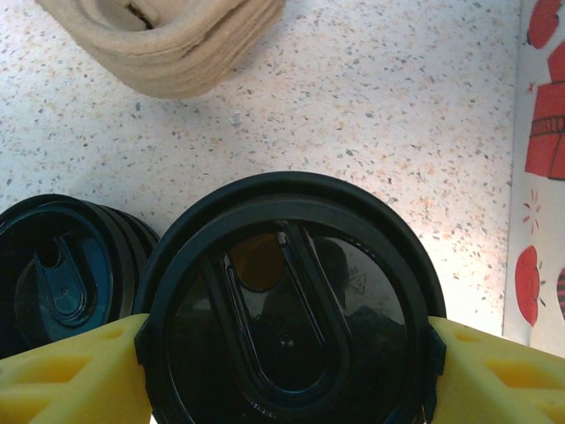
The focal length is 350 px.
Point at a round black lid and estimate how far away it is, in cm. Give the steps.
Position in the image: (295, 291)
Edges: (138, 298), (441, 297)
Span in the image = √((441 − 138)² + (298 − 297)²) = 303 px
Physical span ≈ 8.1 cm
Distance = focal length × physical span ÷ span in the image = 350 × 8.1 ÷ 303 = 9.4 cm
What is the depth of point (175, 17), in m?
0.176
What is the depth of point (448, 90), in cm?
20.9
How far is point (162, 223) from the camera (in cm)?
21.1
